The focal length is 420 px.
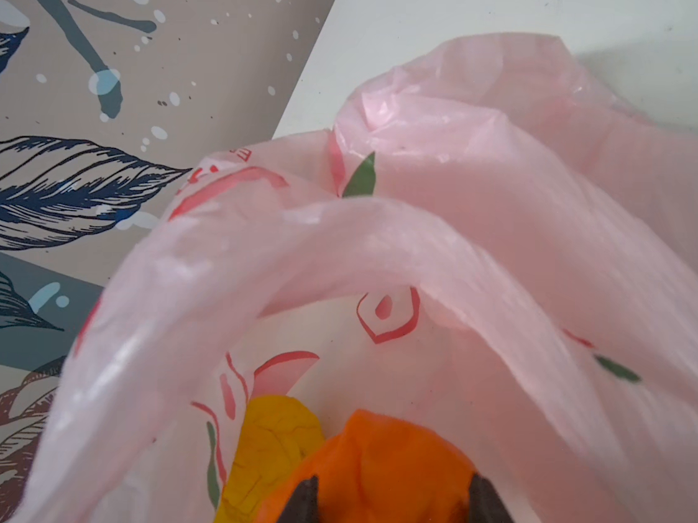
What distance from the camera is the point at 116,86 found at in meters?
0.433

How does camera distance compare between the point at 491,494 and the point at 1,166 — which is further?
the point at 1,166

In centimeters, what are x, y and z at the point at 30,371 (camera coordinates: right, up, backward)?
(-28.6, -9.4, -41.6)

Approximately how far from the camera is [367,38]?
1.367 feet

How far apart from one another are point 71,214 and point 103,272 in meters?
0.058

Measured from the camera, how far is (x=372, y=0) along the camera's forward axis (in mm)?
438

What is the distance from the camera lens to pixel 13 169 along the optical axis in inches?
15.48

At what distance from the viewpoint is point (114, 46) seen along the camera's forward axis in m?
0.428

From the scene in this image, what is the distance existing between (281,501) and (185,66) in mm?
483

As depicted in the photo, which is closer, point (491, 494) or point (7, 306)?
point (491, 494)

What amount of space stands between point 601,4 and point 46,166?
1.511 ft

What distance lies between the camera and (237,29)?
501 mm

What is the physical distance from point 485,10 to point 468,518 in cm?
33.5

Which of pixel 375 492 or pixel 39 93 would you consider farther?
pixel 39 93

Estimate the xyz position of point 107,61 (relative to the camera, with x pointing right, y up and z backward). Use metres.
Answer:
(-0.225, 0.179, -0.426)

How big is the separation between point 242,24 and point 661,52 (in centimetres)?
44.3

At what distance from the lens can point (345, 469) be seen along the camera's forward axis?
84 mm

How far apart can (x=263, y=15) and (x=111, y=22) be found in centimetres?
16.8

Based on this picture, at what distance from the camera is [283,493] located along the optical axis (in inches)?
3.29

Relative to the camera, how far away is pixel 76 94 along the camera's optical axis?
1.357 ft

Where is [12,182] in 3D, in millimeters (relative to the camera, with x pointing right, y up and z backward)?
(-285, 64, -394)
